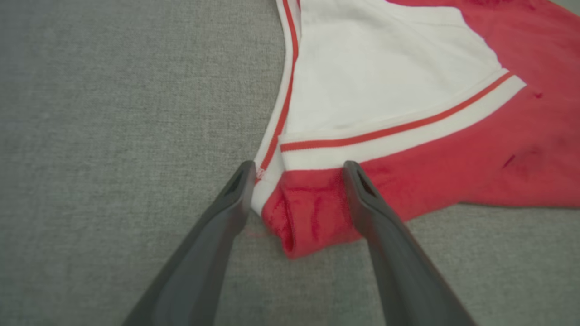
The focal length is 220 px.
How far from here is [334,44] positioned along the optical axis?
132mm

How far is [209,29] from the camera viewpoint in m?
0.135

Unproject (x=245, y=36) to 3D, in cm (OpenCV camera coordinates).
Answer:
(-2.8, -7.4, 13.6)

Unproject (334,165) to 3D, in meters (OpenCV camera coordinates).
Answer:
(0.021, 0.004, 0.106)

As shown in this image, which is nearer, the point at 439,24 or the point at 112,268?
the point at 112,268

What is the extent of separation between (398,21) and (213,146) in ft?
0.441

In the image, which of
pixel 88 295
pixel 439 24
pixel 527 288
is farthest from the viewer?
pixel 439 24

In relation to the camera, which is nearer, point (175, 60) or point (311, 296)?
point (311, 296)

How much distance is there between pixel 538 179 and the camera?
118 millimetres

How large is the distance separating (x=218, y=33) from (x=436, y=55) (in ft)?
0.447

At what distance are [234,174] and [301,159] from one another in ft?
0.103

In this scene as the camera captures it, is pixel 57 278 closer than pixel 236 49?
Yes

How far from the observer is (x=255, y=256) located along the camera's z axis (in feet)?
0.299

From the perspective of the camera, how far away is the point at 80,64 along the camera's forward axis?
11.4 centimetres

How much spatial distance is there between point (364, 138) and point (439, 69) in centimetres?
7.1

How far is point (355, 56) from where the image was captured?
129mm

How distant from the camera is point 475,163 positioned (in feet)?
0.374

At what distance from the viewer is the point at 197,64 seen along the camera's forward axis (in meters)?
0.123

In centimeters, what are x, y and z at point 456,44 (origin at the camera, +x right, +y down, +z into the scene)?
(11.1, -7.5, 14.5)

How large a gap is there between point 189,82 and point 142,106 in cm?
2.6

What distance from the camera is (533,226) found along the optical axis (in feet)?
0.374

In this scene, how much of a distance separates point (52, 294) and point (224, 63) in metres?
0.127

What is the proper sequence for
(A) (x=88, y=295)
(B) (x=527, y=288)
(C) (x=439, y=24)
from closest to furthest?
(A) (x=88, y=295) → (B) (x=527, y=288) → (C) (x=439, y=24)
